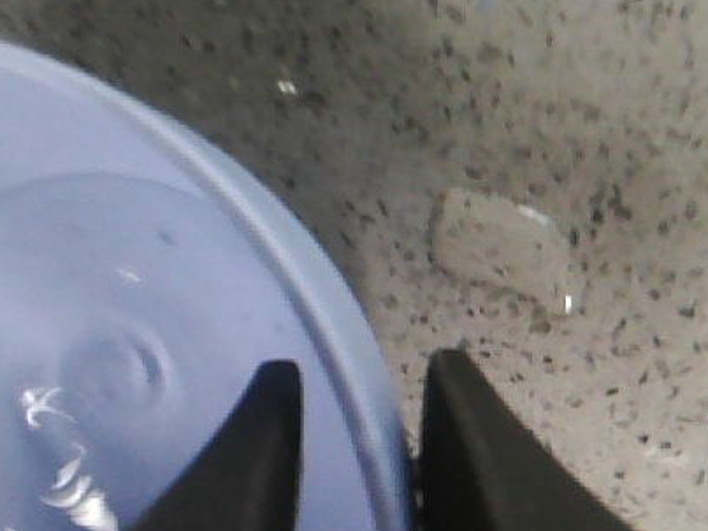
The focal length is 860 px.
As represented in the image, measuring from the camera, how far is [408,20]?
0.552 feet

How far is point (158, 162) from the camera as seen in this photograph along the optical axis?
16.3cm

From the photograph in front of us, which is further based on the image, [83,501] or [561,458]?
[83,501]

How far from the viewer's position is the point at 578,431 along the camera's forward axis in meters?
0.17

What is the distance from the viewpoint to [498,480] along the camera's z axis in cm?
8.6

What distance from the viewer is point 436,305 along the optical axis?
0.17 meters

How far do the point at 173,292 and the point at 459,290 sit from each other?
5.7 centimetres

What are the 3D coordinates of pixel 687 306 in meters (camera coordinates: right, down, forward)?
(0.061, 0.007, 0.159)

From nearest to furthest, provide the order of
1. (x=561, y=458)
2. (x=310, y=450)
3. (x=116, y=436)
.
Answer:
1. (x=561, y=458)
2. (x=310, y=450)
3. (x=116, y=436)

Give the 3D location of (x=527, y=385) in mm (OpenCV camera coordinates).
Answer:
(34, 23, 168)

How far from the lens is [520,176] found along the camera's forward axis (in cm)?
16.5

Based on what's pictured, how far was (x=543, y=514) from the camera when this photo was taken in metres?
0.08

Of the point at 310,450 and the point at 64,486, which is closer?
the point at 310,450

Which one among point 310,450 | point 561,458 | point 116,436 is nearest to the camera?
point 561,458

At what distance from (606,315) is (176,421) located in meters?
0.09

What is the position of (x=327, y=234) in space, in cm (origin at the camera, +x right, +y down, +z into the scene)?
(-0.5, -0.6, 17.6)

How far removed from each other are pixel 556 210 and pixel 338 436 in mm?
59

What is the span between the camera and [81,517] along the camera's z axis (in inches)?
7.23

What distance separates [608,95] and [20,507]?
144 millimetres

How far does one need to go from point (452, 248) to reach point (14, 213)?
8.8 centimetres

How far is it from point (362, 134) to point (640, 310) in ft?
0.21

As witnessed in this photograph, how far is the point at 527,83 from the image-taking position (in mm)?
163
